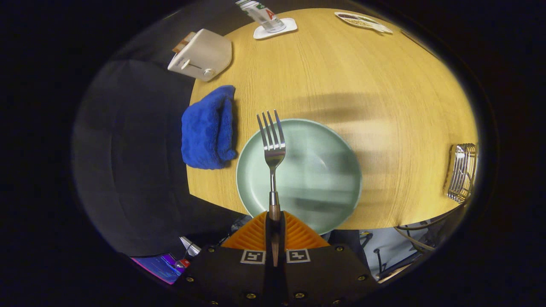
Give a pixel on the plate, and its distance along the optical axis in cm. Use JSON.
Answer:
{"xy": [324, 179], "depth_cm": 19.1}

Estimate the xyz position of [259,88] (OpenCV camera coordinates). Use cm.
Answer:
(-3.7, -16.3, 25.8)

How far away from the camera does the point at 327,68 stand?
0.18 meters

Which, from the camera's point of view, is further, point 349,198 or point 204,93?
point 204,93

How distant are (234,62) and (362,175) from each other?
455 millimetres

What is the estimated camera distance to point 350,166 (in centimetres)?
16.4

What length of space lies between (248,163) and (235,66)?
12.75 inches

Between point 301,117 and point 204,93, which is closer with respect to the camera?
point 301,117

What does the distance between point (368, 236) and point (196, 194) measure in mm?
1255

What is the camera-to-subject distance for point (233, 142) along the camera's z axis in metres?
0.28

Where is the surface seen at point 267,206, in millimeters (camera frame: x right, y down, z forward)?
(-18, 105, 232)

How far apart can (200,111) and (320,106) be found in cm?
22.7

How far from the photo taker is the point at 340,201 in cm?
17.3

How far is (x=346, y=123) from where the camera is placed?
0.593 feet

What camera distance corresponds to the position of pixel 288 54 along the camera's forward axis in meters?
0.22

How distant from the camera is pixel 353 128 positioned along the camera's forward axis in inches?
6.91

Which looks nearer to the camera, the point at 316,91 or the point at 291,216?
the point at 291,216

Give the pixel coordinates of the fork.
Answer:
(273, 149)

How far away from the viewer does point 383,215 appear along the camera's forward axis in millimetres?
146
